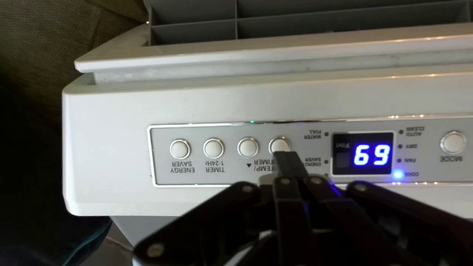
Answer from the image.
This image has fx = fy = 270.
1. Would placing the white button at pixel <179, 149> require less free space than placing the display?
[A] no
[B] yes
B
2. Suppose the blue light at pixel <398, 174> gets carried past the white button at pixel <179, 149> to its far side. Would it go left or right across the image?
[A] left
[B] right
A
3. If told to leave out the wider object, which of the white button at pixel <179, 149> or the display would you keep?
[A] the white button
[B] the display
A
4. From the camera's view, can you rule out the white button at pixel <179, 149> being to the left of the blue light?
[A] yes
[B] no
B
5. To group a napkin with the display, which side of the photo, right or left, should it be placed on?
[A] left
[B] right
B
